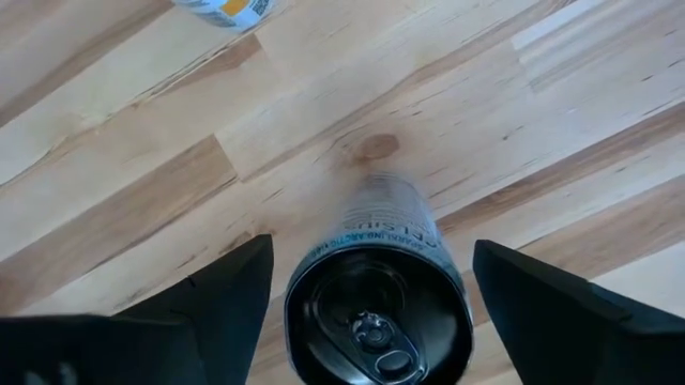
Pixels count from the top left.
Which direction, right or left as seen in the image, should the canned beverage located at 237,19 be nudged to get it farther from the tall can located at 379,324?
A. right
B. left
B. left

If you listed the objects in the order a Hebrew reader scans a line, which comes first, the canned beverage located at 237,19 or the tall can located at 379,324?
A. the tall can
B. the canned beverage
A. the tall can

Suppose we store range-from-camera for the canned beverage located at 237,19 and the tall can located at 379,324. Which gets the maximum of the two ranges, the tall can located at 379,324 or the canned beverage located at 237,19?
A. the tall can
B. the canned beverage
B. the canned beverage

